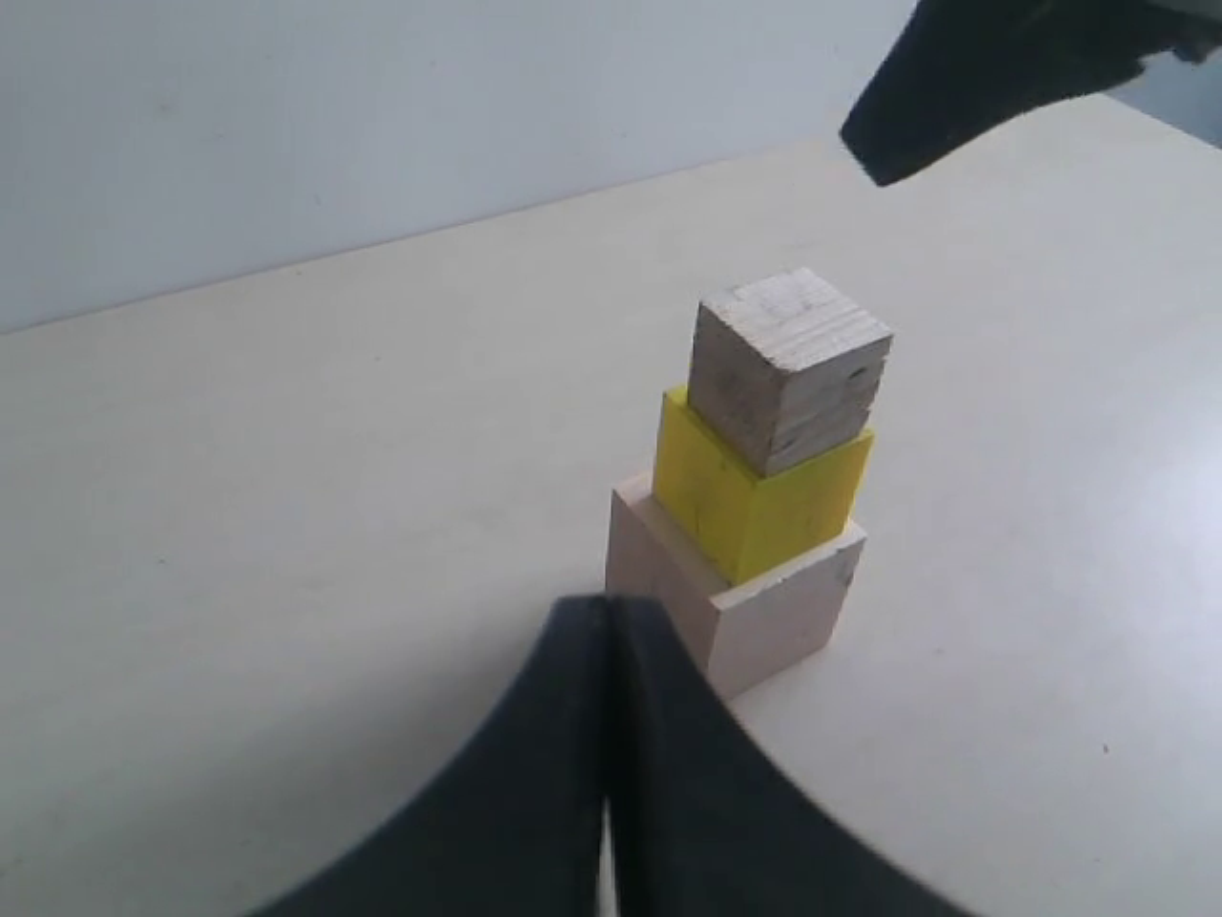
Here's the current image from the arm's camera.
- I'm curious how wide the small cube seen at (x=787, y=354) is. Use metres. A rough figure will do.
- 0.07 metres, roughly.
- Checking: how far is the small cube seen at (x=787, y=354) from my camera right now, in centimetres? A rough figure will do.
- Roughly 31 centimetres from the viewpoint.
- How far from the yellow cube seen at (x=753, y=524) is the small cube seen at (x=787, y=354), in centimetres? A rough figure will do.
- The distance is about 7 centimetres.
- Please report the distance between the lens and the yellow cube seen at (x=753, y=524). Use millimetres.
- 352 millimetres.
